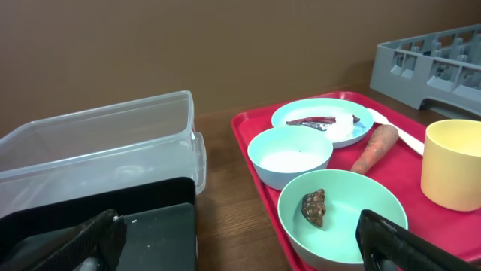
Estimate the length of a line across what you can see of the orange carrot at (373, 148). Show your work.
True size ≈ 2.6 cm
Edges: (367, 145), (383, 155)
Size in the image = √((383 - 367)² + (155 - 145)²) = 19 px
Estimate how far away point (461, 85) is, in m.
0.397
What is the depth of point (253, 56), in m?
0.576
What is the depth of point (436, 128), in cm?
27.9
